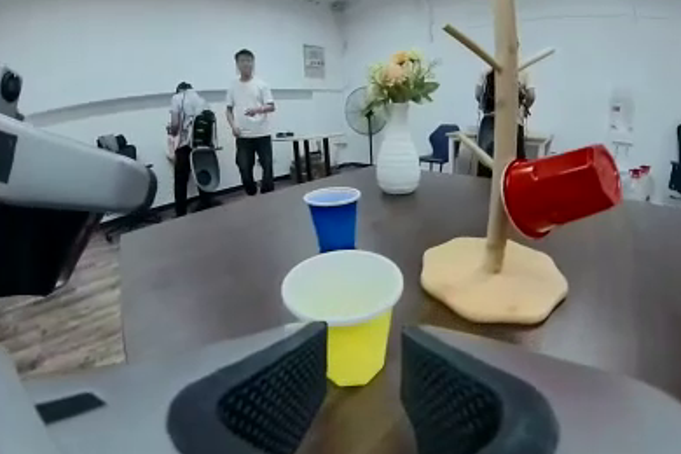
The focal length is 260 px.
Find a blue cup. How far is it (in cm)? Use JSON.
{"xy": [343, 215], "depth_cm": 31.1}
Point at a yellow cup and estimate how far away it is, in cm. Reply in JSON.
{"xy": [351, 290], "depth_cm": 16.7}
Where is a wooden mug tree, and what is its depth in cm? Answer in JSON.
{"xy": [491, 282], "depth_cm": 23.7}
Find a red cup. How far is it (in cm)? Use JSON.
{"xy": [549, 191], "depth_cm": 17.0}
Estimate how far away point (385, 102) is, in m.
0.536
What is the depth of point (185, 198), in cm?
252.5
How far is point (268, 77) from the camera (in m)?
3.462
